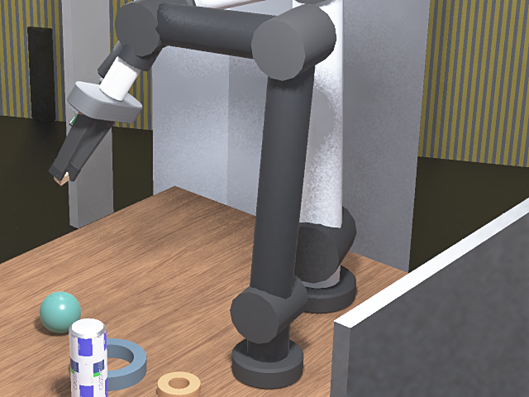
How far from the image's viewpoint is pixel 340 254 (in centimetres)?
222.3

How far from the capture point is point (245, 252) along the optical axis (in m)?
2.46

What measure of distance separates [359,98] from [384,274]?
3.754 ft

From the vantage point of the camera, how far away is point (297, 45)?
1.81 meters

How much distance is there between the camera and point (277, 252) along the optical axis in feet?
6.47

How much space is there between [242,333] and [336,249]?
26.0 centimetres

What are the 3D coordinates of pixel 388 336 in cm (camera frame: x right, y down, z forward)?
(12.7, 14.2, 139.8)

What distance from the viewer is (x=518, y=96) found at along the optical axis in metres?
4.94

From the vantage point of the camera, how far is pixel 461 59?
4922 millimetres

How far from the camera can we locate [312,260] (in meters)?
2.23

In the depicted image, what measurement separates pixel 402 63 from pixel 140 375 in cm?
175.0

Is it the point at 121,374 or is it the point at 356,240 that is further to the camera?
the point at 356,240

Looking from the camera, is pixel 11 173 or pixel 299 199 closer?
pixel 299 199

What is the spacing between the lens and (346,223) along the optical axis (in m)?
2.28

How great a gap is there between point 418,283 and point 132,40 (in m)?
0.82

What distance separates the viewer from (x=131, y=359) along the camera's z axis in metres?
2.10

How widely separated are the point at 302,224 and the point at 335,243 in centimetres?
6.3

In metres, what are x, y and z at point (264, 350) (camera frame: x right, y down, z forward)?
(0.001, 0.229, 2.045)

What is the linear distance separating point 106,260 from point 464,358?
1000 millimetres

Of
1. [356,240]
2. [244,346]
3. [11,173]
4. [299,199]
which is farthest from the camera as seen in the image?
[11,173]

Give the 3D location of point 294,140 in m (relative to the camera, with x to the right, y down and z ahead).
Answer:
(0.042, -0.081, 1.895)

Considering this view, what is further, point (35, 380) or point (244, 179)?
point (244, 179)

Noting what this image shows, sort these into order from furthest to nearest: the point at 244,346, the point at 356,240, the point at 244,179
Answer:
the point at 356,240, the point at 244,179, the point at 244,346
